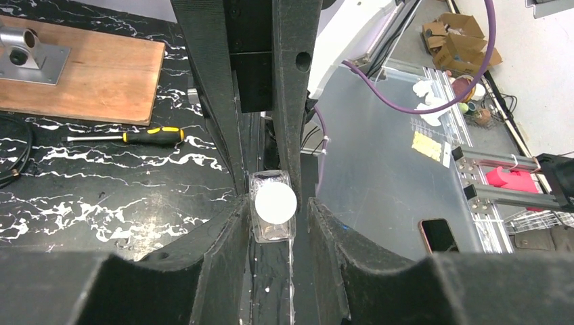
Q: How far off are the gripper fingertips from the white cap at column 275, row 199?
A: 1.6in.
